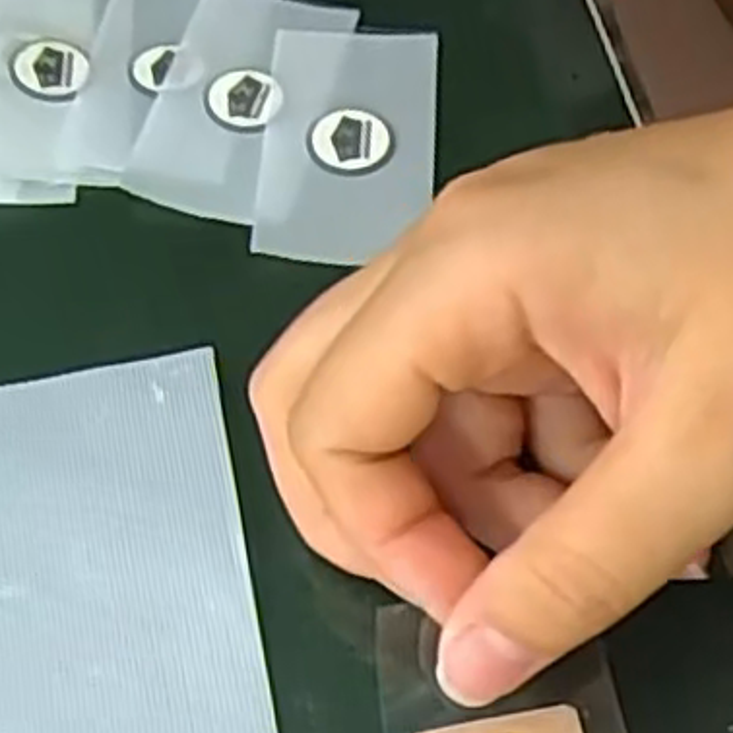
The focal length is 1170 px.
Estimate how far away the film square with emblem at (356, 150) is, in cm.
27.8
